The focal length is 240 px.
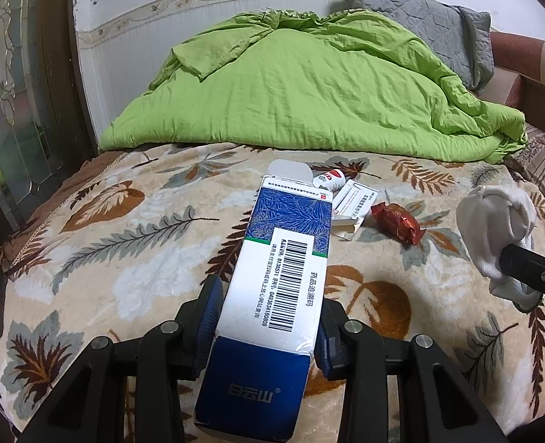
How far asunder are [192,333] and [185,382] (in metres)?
0.107

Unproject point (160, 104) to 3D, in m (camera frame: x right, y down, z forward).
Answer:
(-0.283, -0.299, 0.515)

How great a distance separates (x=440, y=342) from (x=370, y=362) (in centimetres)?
15.5

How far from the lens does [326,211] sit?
0.352 feet

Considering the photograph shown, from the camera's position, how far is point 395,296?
0.653ft

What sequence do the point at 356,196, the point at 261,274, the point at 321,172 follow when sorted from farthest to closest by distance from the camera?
1. the point at 321,172
2. the point at 356,196
3. the point at 261,274

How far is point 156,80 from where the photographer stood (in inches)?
26.14

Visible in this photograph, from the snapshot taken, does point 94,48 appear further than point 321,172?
Yes

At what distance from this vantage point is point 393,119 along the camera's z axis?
0.509 metres

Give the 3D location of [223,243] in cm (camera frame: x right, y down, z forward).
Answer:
(-5.4, 2.5, 26.7)

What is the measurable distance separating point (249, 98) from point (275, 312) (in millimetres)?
532

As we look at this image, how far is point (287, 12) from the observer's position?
1.811 feet

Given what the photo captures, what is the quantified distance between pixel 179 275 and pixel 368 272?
0.624 ft

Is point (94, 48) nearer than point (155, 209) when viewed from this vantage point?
No

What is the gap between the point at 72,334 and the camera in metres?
0.155

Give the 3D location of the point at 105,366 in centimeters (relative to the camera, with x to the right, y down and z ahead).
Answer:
(-5.0, 4.5, 5.1)

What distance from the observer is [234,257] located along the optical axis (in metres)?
0.253

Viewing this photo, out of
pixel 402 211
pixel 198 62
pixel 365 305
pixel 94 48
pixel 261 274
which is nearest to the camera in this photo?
pixel 261 274

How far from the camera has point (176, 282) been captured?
21.8 centimetres

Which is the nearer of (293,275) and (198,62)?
(293,275)

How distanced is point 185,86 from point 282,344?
63.1 centimetres

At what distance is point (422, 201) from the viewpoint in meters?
0.330
